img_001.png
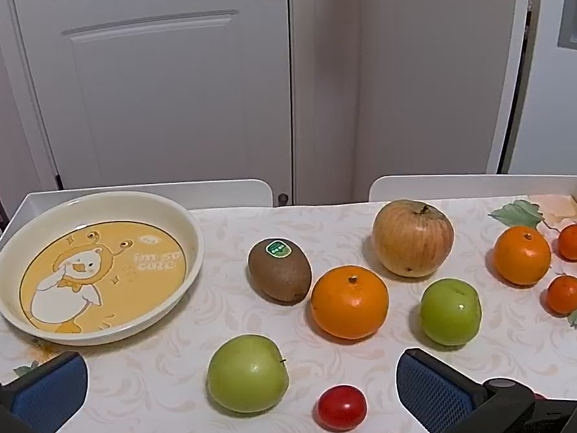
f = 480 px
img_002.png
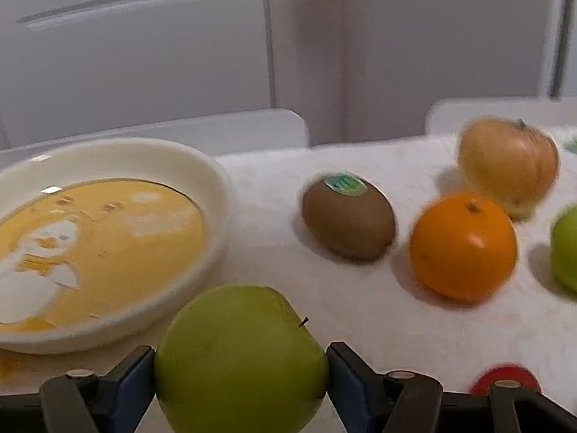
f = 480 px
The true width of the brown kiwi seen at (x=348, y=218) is 0.061 m.
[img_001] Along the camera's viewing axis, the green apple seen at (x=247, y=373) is 0.309 m out.
